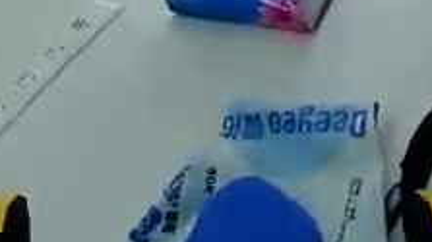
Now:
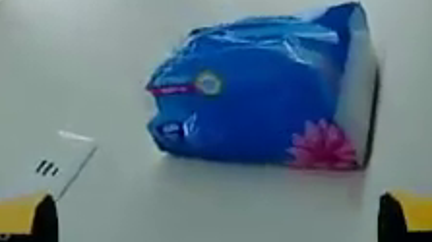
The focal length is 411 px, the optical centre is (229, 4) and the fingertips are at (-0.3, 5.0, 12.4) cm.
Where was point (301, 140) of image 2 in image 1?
[266, 1]
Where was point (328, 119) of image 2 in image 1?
out of view
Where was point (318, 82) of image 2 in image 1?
out of view
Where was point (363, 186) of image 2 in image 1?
[311, 47]
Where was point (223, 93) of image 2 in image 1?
out of view
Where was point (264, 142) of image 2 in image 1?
[243, 4]
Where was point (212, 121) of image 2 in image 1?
out of view
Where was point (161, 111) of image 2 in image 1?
out of view
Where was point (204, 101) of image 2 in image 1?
out of view
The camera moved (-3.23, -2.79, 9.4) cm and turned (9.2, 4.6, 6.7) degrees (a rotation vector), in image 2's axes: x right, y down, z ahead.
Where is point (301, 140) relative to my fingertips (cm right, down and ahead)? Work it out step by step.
In image 1: (266, 1)
Lens distortion: too large to triangulate
Depth by eye ≈ 21.2 cm
Right of the camera ≈ 3.9 cm
Down from the camera ≈ 7.4 cm
Offset = (right, down, depth) − fingertips = (3.9, 7.4, 21.2) − (-0.3, 5.0, 12.4) = (4.2, 2.4, 8.8) cm
Between the fingers? no
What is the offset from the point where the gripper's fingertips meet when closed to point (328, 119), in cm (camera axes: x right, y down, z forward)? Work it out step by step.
In image 1: out of view, so can't triangulate
Depth by eye ≈ 20.3 cm
Right of the camera ≈ 5.1 cm
Down from the camera ≈ 5.9 cm
Offset = (right, down, depth) − fingertips = (5.1, 5.9, 20.3) − (-0.3, 5.0, 12.4) = (5.4, 0.9, 7.9) cm
Between the fingers? no
